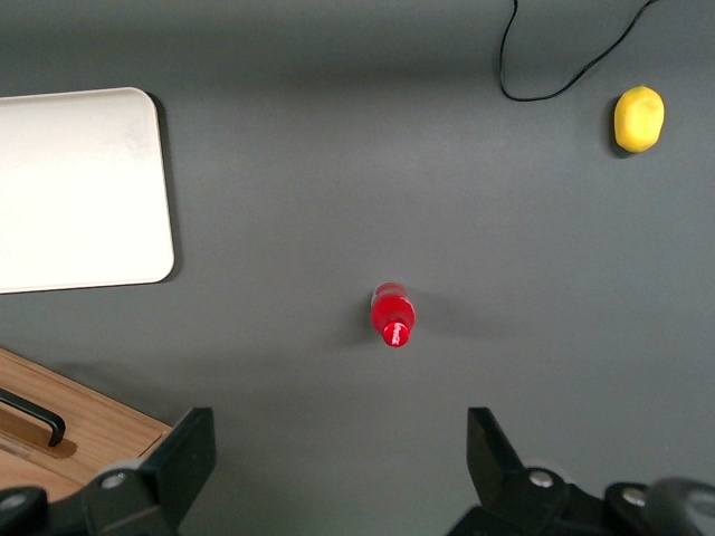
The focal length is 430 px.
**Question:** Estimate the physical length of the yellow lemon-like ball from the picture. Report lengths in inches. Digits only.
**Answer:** 3.4

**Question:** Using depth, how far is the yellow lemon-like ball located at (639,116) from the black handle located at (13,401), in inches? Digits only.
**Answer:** 33.2

